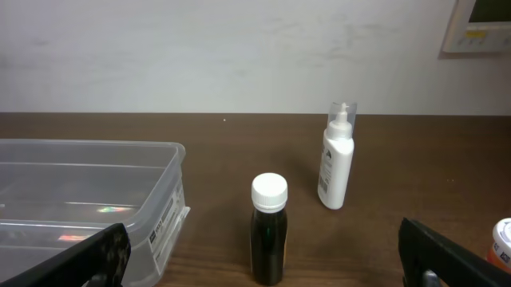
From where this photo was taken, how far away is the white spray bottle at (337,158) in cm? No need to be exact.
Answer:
30
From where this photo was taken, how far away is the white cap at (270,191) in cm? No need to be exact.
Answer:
21
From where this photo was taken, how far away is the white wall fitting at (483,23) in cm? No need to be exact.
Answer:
49
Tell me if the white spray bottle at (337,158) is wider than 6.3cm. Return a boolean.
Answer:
false
